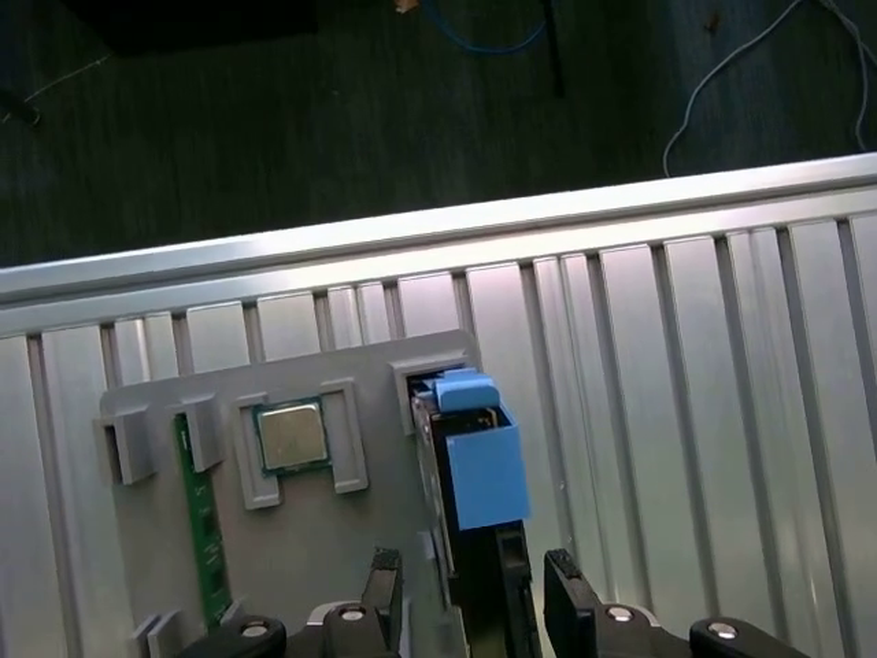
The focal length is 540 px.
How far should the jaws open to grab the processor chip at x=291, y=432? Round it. 3 cm
